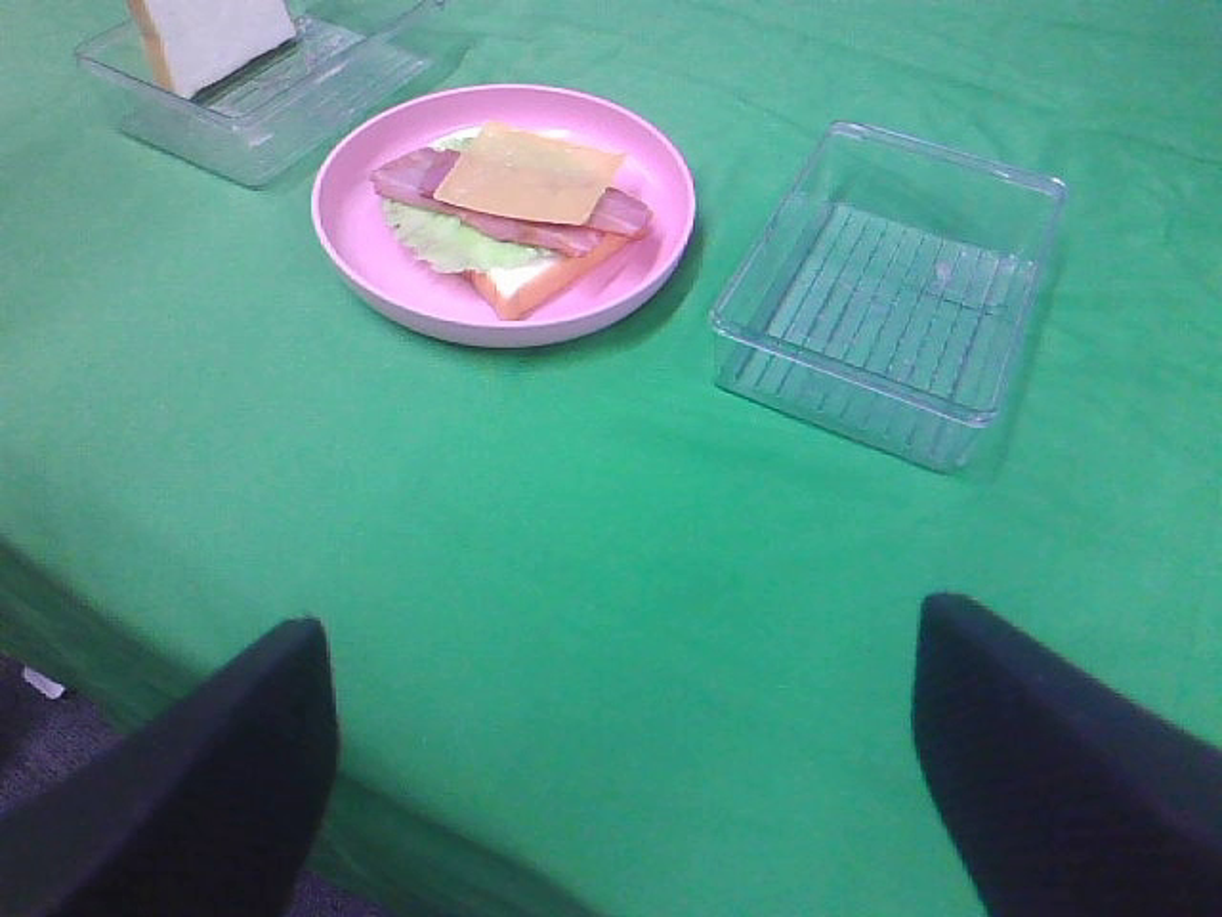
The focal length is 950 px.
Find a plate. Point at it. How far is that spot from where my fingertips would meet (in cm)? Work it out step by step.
Where the fingertips would meet: at (614, 671), depth: about 12.0 cm
Plate: at (417, 297), depth: about 49.4 cm
Ahead = object depth - fingertip depth = 49.4 - 12.0 = 37.4 cm
Right of the fingertips: about -10.1 cm
Down from the fingertips: about -9.7 cm
Distance = sqrt(ahead^2 + right^2 + down^2) = sqrt(37.4^2 + (-10.1)^2 + (-9.7)^2) = 39.9 cm
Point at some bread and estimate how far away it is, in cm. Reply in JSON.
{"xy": [197, 39], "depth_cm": 59.1}
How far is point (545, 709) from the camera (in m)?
0.36
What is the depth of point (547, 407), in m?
0.46
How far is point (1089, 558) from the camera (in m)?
0.41
